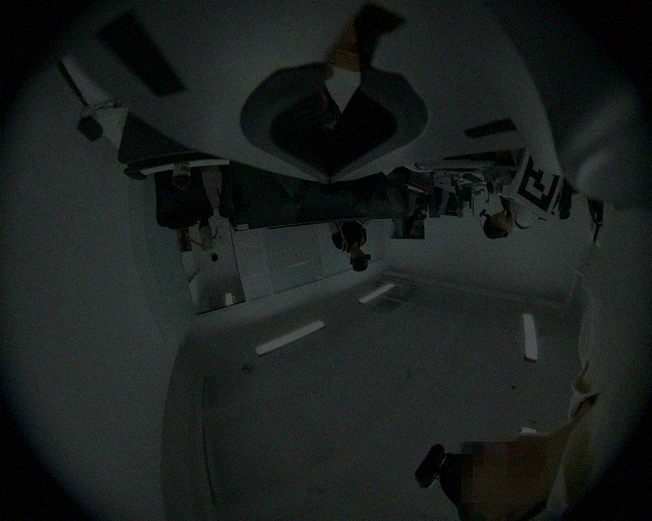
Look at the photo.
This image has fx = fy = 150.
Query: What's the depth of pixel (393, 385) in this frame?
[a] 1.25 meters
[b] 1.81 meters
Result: [b] 1.81 meters
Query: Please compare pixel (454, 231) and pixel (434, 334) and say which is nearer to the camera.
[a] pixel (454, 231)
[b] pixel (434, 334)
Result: [b] pixel (434, 334)
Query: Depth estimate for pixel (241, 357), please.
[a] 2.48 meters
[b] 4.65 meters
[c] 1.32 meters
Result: [a] 2.48 meters
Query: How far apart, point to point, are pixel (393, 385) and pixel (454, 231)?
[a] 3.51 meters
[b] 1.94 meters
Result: [a] 3.51 meters
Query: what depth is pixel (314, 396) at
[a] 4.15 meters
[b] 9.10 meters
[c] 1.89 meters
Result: [c] 1.89 meters
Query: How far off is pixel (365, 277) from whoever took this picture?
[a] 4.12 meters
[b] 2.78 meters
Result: [a] 4.12 meters
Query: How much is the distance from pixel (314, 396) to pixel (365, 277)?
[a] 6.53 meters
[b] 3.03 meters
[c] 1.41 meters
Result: [b] 3.03 meters
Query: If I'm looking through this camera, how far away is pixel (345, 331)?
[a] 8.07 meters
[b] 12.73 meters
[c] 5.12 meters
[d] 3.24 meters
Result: [d] 3.24 meters
